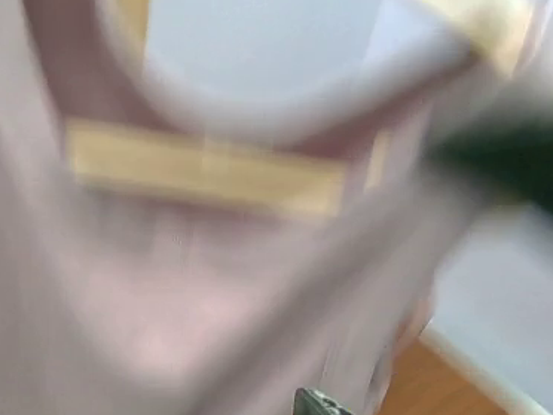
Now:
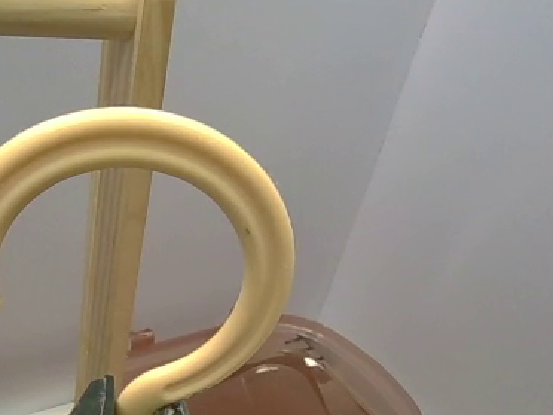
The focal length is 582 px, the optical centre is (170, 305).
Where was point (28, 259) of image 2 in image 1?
hidden
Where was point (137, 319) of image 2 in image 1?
hidden
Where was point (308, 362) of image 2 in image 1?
hidden
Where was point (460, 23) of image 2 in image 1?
out of view
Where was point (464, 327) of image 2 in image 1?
hidden
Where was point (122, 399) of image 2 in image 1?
moved
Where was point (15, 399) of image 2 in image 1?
hidden
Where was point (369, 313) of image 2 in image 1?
hidden
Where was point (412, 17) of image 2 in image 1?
out of view
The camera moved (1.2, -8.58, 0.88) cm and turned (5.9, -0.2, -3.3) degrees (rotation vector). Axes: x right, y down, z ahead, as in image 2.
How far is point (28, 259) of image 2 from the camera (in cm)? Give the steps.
In image 1: hidden, so can't triangulate
Estimated depth ≈ 67.9 cm
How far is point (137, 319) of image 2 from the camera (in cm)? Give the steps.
In image 1: hidden, so can't triangulate
Estimated depth ≈ 81.9 cm
